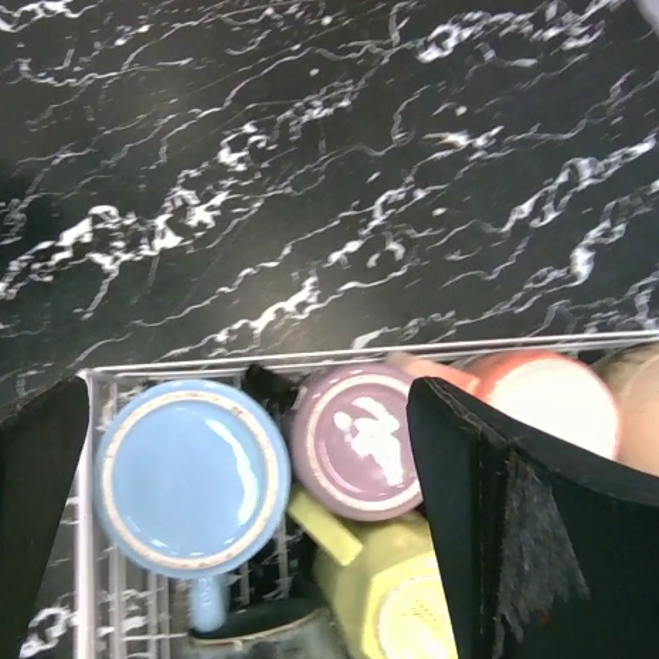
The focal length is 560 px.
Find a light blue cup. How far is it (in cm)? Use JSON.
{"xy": [190, 461], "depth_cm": 28.7}
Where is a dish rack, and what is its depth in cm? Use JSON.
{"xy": [131, 610], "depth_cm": 39.9}
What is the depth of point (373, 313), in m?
0.435
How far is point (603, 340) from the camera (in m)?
0.436
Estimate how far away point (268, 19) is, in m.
0.467
